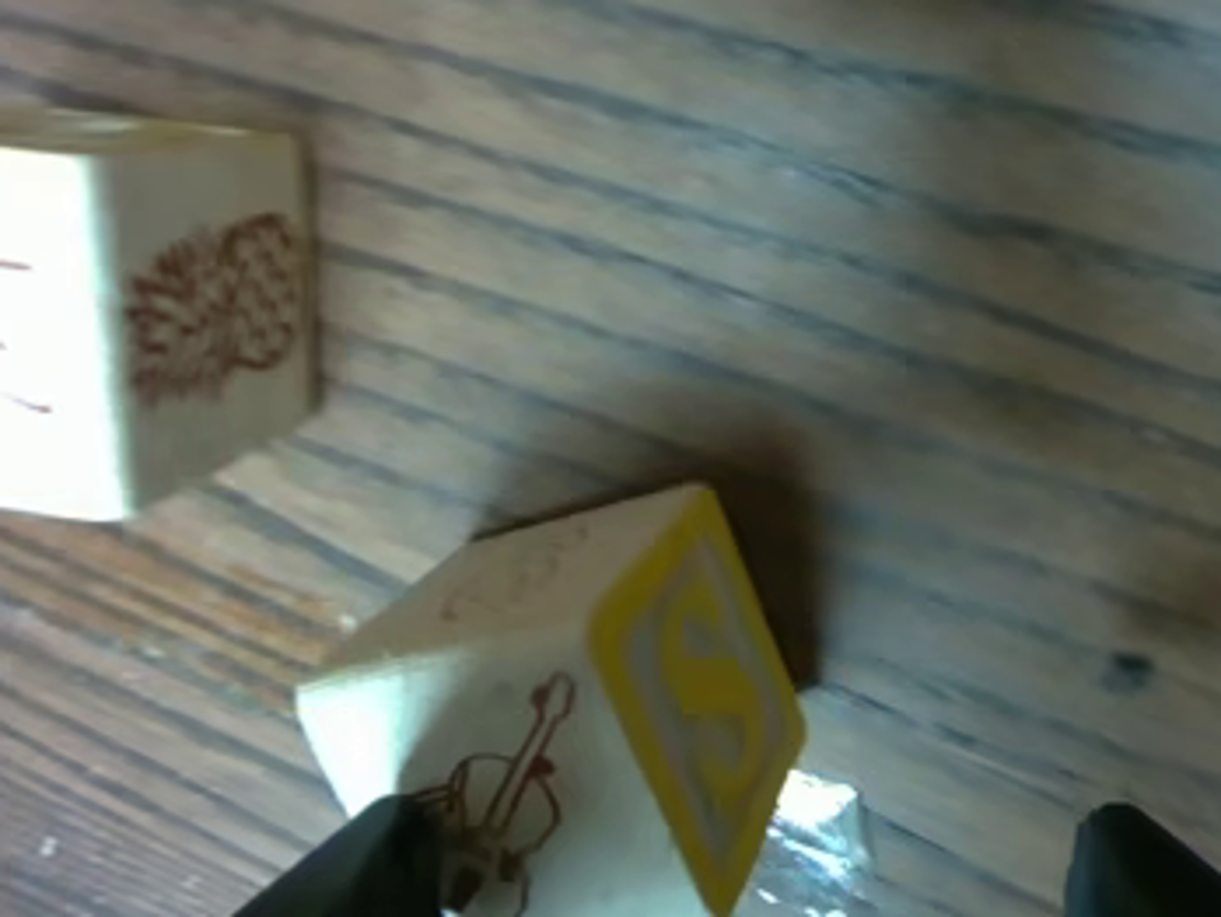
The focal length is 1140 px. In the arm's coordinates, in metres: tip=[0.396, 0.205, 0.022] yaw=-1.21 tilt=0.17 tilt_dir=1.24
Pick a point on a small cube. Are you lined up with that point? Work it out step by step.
Small cube: pixel (43, 260)
Spot straight below the gripper: (800, 772)
Gap right in the image ≈ -0.059 m
Gap up in the image ≈ 0.048 m
Image right, in the arm's axes = (cos(yaw), sin(yaw)) = (cos(-1.21), sin(-1.21)) = (0.353, -0.936)
Image up, in the arm's axes = (-sin(yaw), cos(yaw)) = (0.936, 0.353)
Move = gap right × image right + gap up × image up = -0.059 × (0.353, -0.936) + 0.048 × (0.936, 0.353) = (0.024, 0.072) m
Target = tip + move = (0.396, 0.205) + (0.024, 0.072) = (0.420, 0.277) m
Distance to move = √(0.024² + 0.072²) = 0.076 m
Lined up (within 0.02 m)? 0.076 ≥ 0.02, so no
